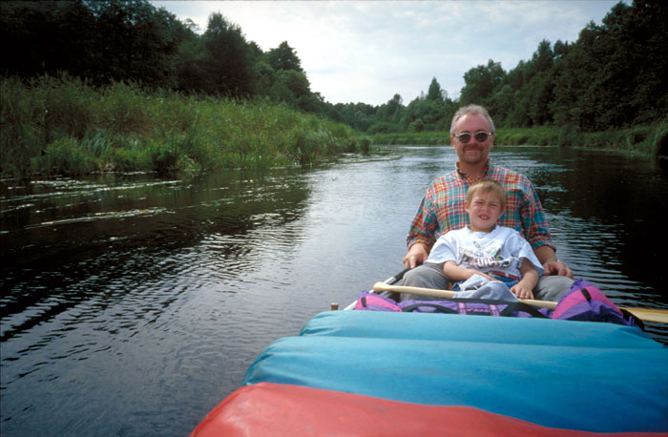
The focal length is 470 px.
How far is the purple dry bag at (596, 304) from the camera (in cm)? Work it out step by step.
Edge pixels: (550, 313), (644, 325)
True size ≈ 36.4 cm
Apparent size = √((644 - 550)² + (325 - 313)²) = 95 px
Distance = focal length · true size / apparent size = 470 · 36.4 / 95 = 180.1 cm
